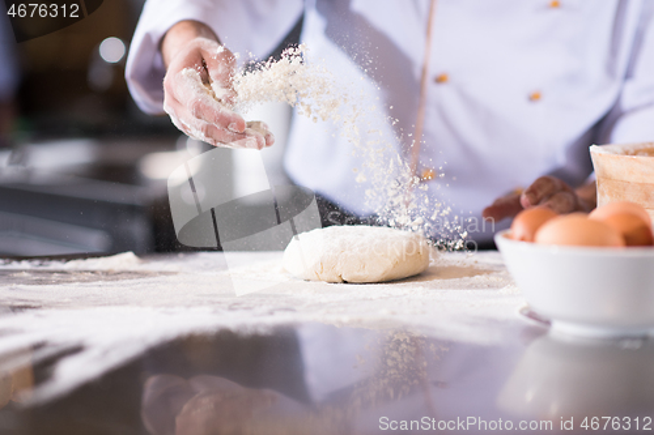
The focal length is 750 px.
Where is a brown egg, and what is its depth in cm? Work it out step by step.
Location: (578, 231)
Edges: (538, 230), (623, 238)
Size in the image = sqrt((623 - 538)^2 + (238 - 230)^2) = 85 px
Actual size ≈ 5.9 cm
Distance = focal length * actual size / size in the image = 750 * 5.9 / 85 = 52.1 cm
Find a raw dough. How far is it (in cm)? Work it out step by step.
Location: (356, 254)
Edges: (284, 256), (430, 250)
Size in the image = sqrt((430 - 284)^2 + (256 - 250)^2) = 146 px
Actual size ≈ 15.1 cm
Distance = focal length * actual size / size in the image = 750 * 15.1 / 146 = 77.6 cm
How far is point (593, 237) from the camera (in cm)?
51.9
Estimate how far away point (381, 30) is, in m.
0.99
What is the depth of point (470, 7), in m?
0.99
